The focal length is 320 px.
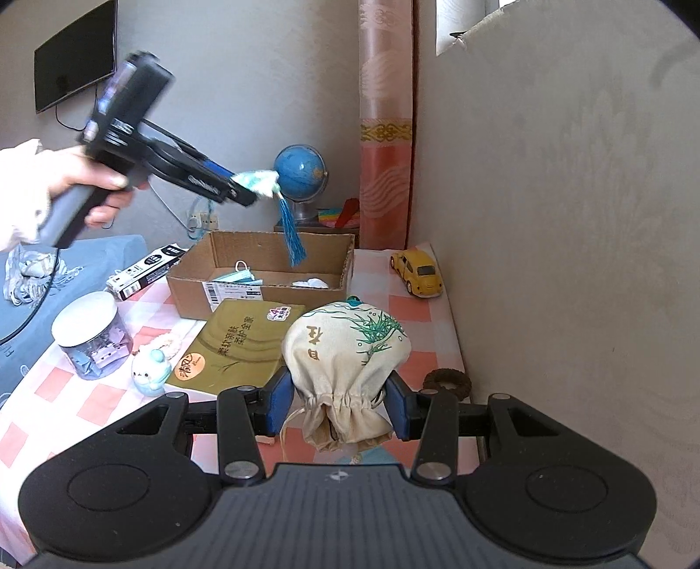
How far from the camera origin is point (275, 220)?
1391mm

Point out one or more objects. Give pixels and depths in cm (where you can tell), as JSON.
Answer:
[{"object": "globe", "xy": [302, 173], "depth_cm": 108.6}, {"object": "blue tassel", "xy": [291, 239]}, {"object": "white-lidded jar", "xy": [92, 335], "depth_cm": 29.0}, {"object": "yellow toy car", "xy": [418, 272], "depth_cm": 43.9}, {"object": "small blue-and-white figurine", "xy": [151, 372], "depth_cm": 27.9}, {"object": "black-and-white carton", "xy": [149, 269], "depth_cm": 49.9}]

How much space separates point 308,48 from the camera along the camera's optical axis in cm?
98.3

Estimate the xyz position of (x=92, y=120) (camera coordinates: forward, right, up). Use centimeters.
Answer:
(16.1, -18.2, 13.3)

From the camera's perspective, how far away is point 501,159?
246 mm

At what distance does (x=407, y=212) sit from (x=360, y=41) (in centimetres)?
52.7

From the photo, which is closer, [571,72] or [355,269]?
[571,72]

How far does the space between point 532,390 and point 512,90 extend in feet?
0.772

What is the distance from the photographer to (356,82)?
1053 millimetres

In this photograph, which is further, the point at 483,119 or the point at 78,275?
the point at 78,275

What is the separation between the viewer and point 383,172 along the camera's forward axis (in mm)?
853

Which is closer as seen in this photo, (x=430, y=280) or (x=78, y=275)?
(x=430, y=280)

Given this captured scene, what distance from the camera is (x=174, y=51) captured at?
971mm

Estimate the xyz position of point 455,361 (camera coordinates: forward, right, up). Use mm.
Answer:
(339, 127, -67)

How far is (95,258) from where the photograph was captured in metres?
0.780

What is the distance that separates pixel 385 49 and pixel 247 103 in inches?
27.45

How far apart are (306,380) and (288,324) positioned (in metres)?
0.185

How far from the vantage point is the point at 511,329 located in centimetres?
23.0
